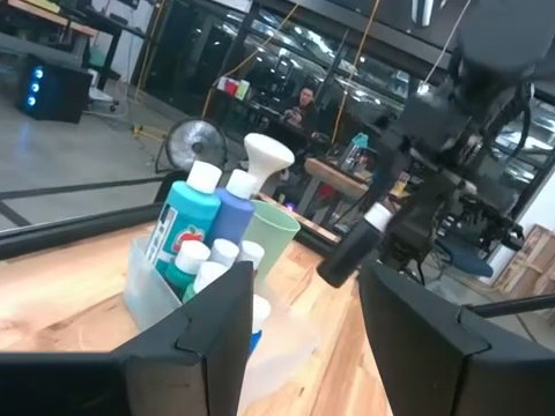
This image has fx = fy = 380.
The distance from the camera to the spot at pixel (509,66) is 27 cm.
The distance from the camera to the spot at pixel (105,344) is 32 cm.
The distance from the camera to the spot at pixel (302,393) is 38 cm.
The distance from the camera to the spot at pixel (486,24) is 28 cm.
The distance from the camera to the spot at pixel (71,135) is 323 cm.
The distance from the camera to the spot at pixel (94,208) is 231 cm.
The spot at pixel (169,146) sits 336 cm from the camera.
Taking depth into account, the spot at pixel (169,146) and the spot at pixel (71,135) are 83 cm apart.
